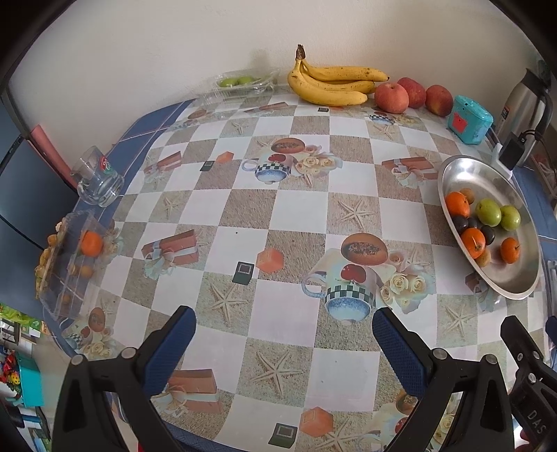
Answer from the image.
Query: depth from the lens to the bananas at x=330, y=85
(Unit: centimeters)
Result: 35.3
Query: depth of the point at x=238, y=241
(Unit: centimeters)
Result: 24.9
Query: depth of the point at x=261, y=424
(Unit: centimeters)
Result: 15.5
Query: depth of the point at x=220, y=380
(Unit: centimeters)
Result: 18.0
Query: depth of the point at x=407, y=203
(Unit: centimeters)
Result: 24.1
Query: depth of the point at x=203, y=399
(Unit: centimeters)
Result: 17.1
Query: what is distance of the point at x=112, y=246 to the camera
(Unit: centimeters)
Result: 28.0
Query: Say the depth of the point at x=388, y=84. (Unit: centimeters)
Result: 29.9
